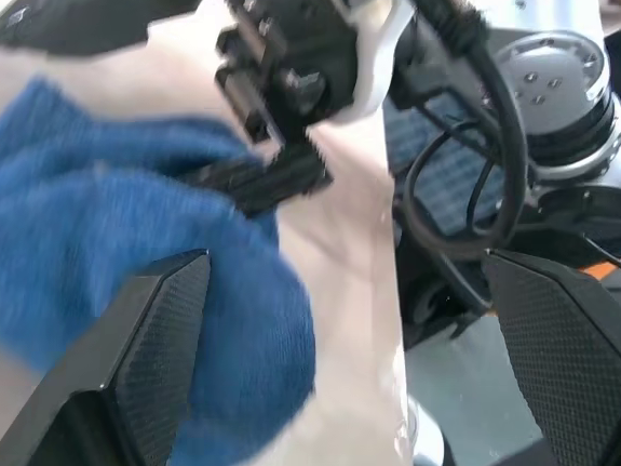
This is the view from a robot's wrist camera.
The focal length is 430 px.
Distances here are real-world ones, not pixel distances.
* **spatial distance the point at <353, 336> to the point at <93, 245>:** 13.5 centimetres
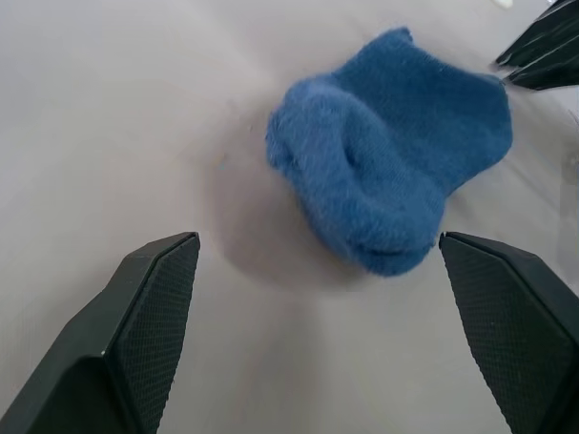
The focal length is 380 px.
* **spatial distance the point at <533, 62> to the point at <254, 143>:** 14.7 centimetres
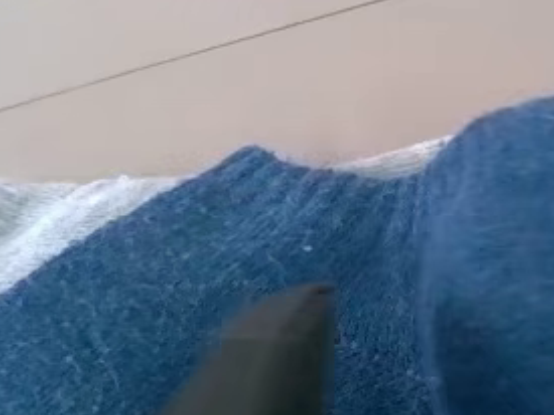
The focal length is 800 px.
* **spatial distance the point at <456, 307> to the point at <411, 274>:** 1.6 centimetres
